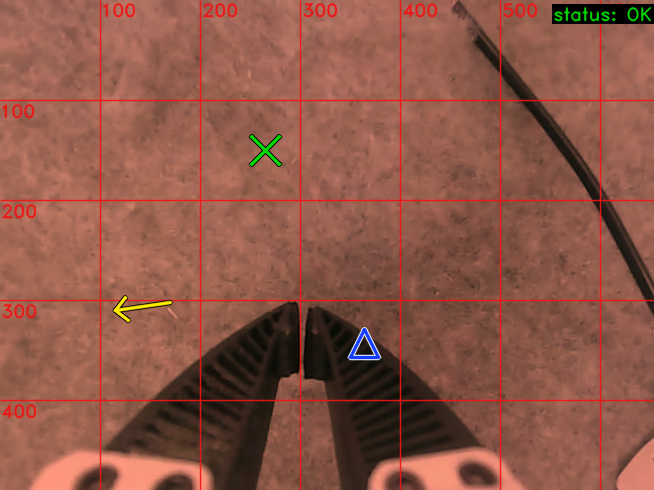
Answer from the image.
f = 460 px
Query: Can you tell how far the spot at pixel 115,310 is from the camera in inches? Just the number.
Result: 5.6
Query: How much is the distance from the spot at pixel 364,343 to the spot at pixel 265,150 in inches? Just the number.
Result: 2.9
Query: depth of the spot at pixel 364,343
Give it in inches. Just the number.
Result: 4.5
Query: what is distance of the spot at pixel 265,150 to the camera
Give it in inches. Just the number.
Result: 5.9
